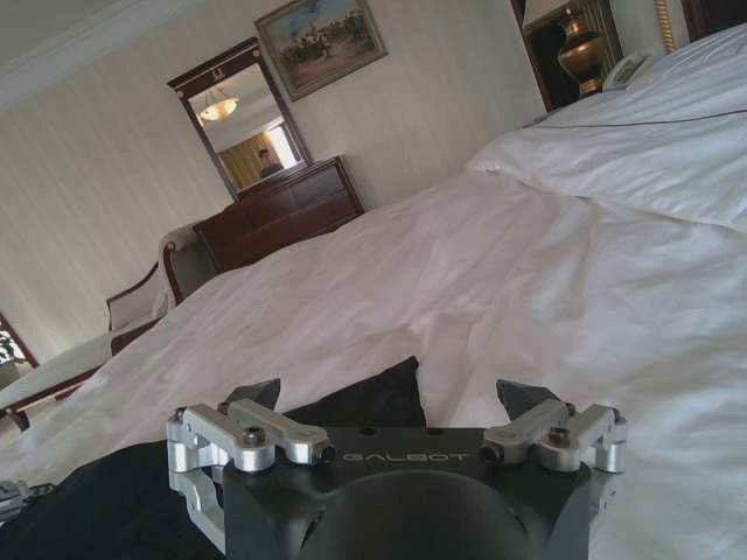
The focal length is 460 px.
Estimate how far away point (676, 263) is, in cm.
42.9
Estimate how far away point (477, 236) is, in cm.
77.3
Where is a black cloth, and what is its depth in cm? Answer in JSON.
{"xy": [114, 508], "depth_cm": 43.4}
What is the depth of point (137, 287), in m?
3.80
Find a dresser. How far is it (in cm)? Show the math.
Location: (276, 215)
Endpoints: (205, 244), (351, 185)
Apparent size = √((351 − 205)² + (244 − 185)²) = 157 px
Physical size ≈ 114.2 cm
Distance = focal length × physical size / apparent size = 460 × 114.2 / 157 = 334.6 cm
